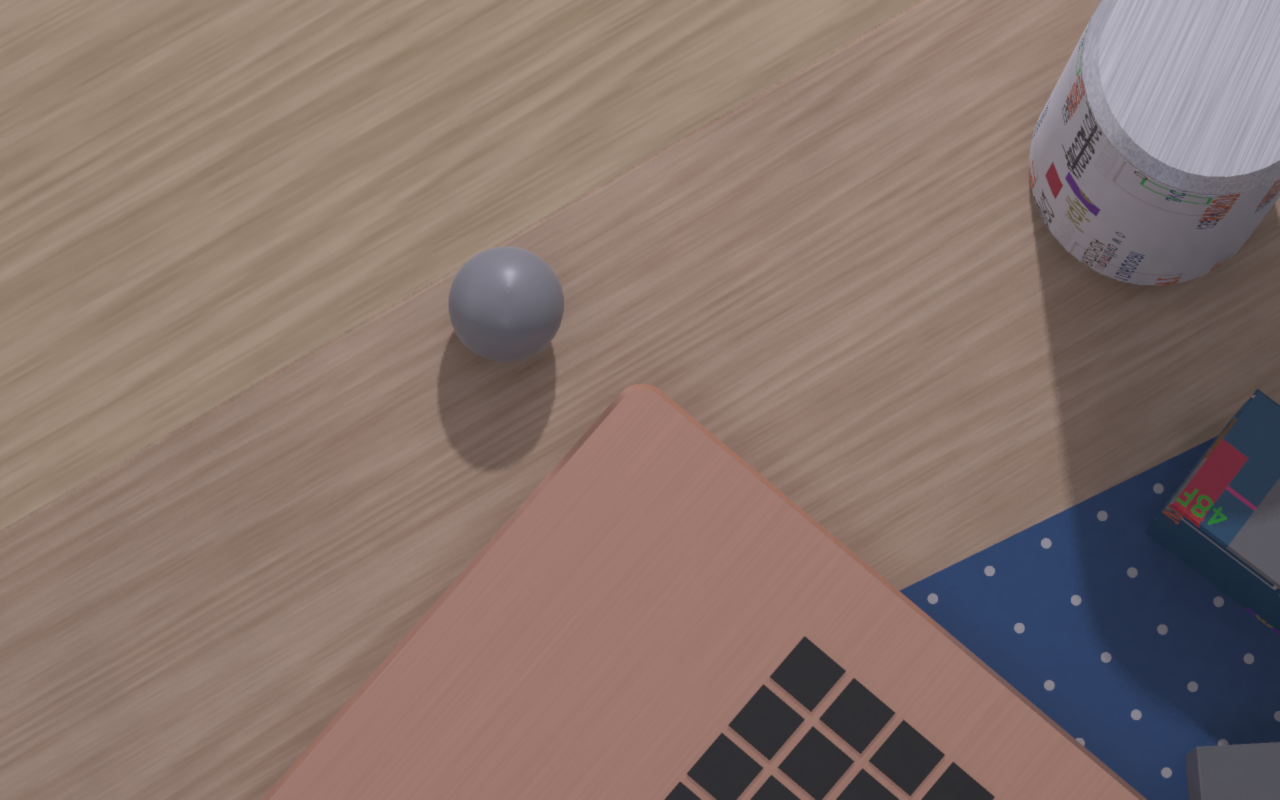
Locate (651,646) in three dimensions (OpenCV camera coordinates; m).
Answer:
(0.003, 0.072, 1.297)

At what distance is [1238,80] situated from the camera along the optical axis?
1.25m

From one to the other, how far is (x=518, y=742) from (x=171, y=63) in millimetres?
913

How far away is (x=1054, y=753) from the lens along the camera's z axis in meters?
1.30

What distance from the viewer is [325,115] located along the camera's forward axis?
7.022 feet

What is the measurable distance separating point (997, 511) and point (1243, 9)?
17.5cm

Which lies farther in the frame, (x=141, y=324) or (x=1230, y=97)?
(x=141, y=324)

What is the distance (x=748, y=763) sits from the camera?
1290 millimetres

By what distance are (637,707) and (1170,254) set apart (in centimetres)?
20.7

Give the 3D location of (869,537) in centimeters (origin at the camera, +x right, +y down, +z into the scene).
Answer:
(6.9, 4.1, 132.3)

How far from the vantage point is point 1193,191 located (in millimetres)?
1243

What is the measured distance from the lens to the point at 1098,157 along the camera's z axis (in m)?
1.26

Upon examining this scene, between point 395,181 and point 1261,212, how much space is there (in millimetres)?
900

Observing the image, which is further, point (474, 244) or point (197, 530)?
point (474, 244)

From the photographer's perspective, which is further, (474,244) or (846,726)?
(474,244)

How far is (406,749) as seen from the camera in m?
1.29

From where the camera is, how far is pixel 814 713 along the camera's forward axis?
1.30 m
